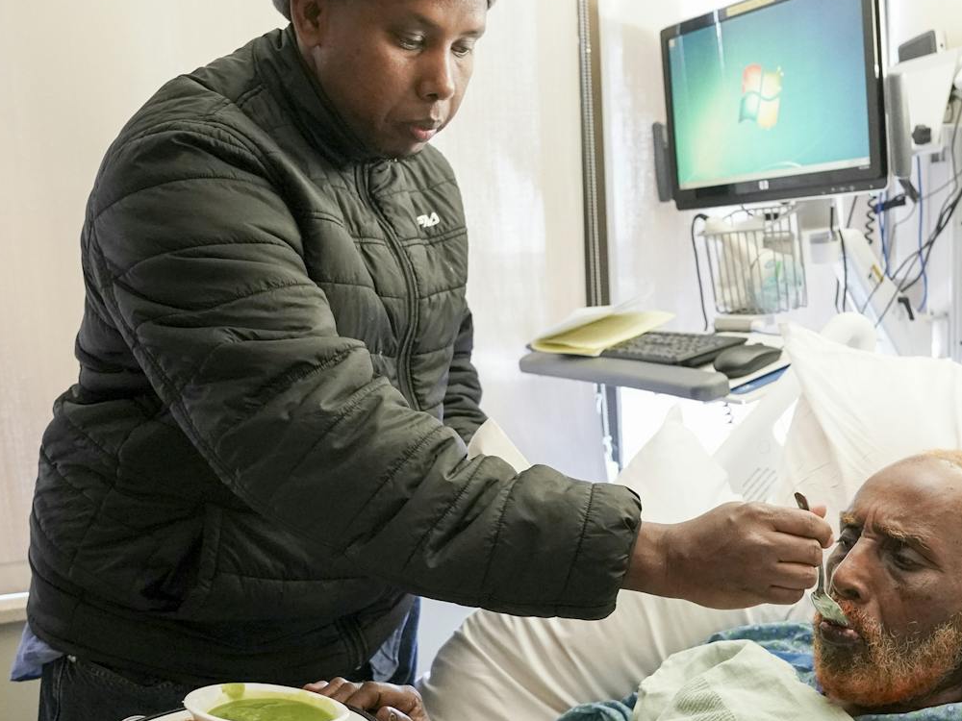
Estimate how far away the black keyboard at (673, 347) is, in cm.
222.3
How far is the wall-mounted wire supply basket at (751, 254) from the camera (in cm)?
248.4
